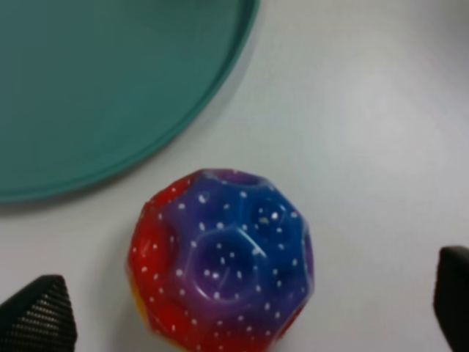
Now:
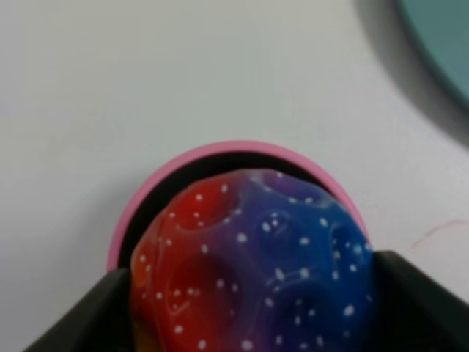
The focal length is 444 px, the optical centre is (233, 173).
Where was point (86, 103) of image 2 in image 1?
out of view
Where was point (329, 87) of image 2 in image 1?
out of view
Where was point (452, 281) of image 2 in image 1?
out of view
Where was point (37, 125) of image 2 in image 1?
out of view
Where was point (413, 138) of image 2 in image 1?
out of view
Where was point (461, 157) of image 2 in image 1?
out of view
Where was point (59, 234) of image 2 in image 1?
out of view
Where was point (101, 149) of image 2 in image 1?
out of view
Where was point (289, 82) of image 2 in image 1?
out of view
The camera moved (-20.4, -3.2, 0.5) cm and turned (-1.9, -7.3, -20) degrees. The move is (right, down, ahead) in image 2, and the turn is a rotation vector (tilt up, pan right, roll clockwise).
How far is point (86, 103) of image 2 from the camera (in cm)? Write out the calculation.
Match in image 1: out of view, so can't triangulate
Depth by eye ~ 21.1 cm
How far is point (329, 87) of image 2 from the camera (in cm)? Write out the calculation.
Match in image 1: out of view, so can't triangulate
Depth by eye ~ 20.5 cm
